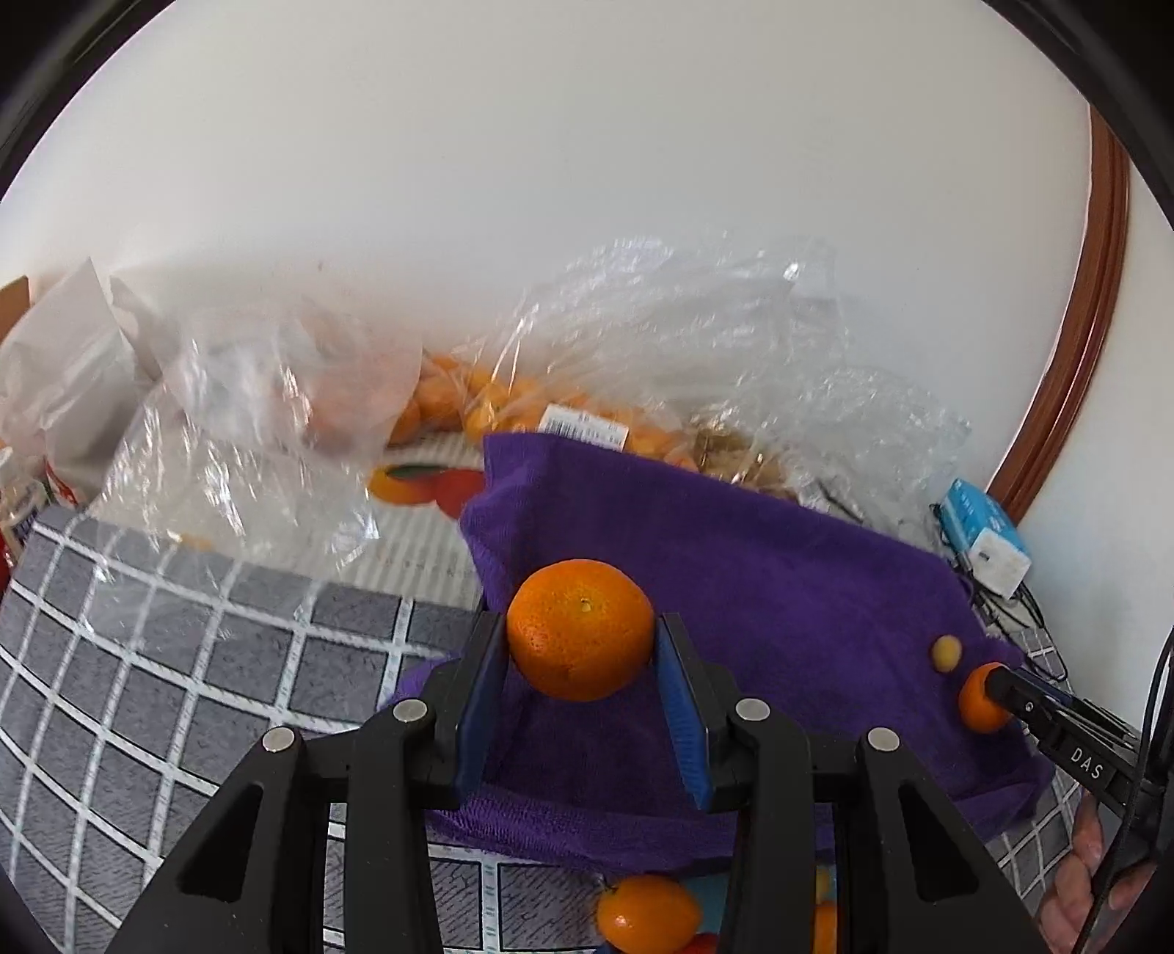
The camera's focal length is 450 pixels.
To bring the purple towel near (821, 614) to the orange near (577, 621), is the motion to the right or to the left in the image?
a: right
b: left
b
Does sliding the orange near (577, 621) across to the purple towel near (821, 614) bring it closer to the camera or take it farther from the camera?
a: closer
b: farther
b
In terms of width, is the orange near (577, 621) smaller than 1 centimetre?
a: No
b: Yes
a
